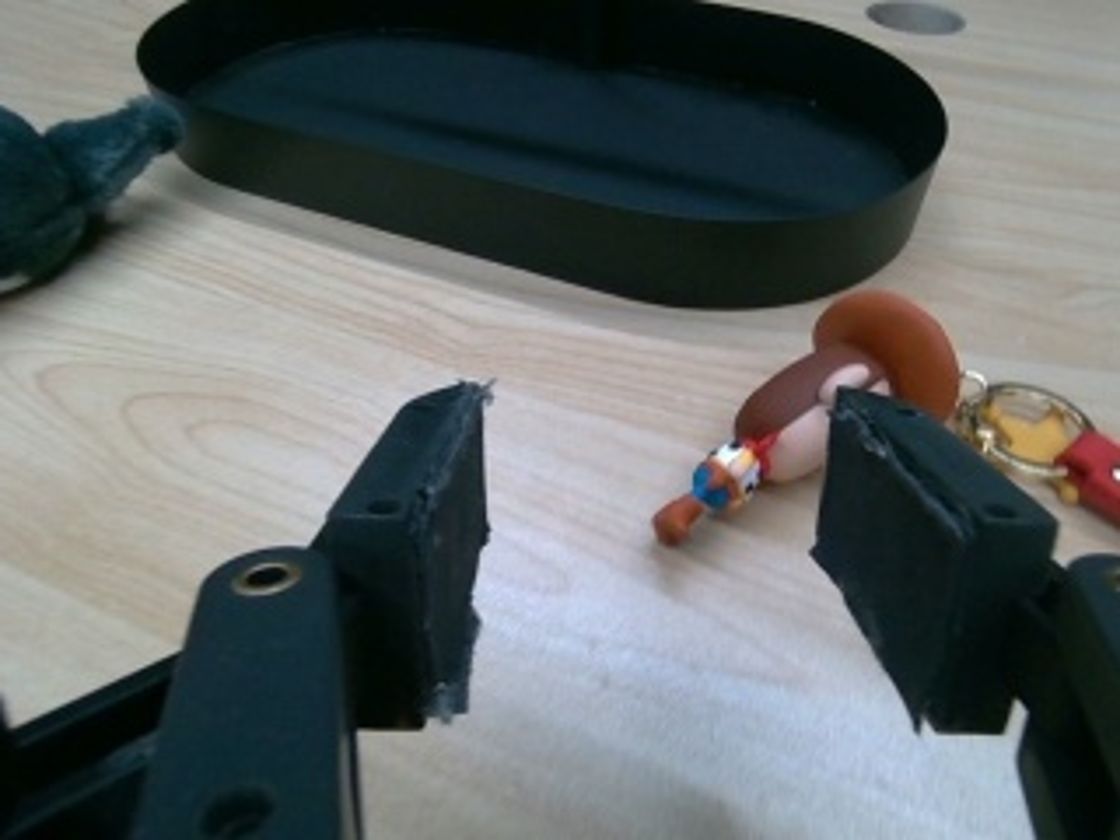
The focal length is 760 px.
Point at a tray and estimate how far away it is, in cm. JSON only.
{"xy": [663, 148], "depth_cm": 28.2}
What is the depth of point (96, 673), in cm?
14.3
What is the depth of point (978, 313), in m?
0.222
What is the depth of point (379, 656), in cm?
7.4
